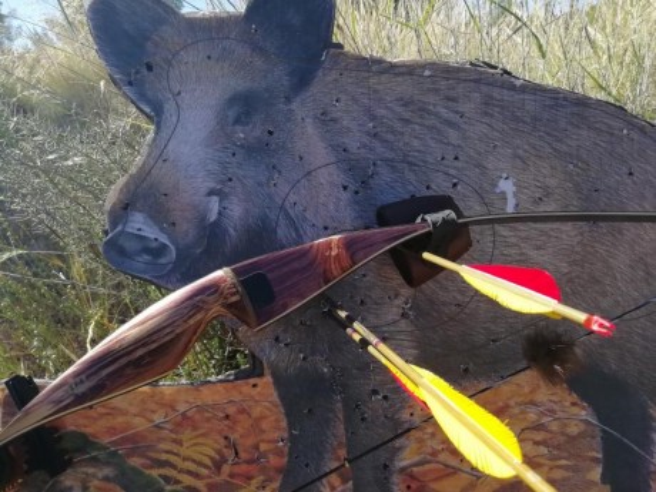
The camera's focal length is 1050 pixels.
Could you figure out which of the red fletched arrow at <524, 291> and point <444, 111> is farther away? Point <444, 111>
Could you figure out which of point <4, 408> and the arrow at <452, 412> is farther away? Point <4, 408>
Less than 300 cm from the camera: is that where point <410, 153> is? Yes
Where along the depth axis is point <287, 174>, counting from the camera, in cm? 122.3 cm
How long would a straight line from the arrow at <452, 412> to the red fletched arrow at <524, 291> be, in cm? 13.4 cm
